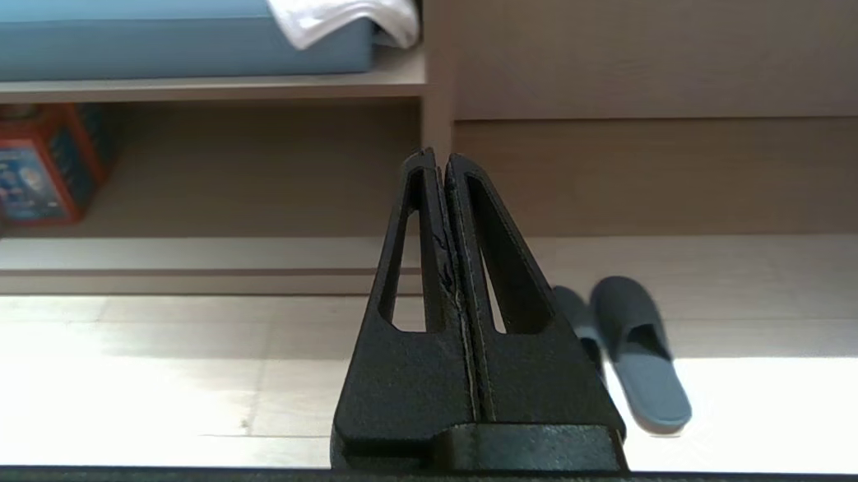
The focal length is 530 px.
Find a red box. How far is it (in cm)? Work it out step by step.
Location: (20, 147)
Endpoints: (0, 112), (67, 222)
Span in the image = √((67 − 0)² + (222 − 112)²) = 129 px
Actual span ≈ 21.9 cm
Distance from the camera = focal length × actual span ÷ span in the image = 530 × 21.9 ÷ 129 = 90.0 cm
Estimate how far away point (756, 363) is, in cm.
82.4
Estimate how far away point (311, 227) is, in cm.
96.3
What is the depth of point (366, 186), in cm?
103.8
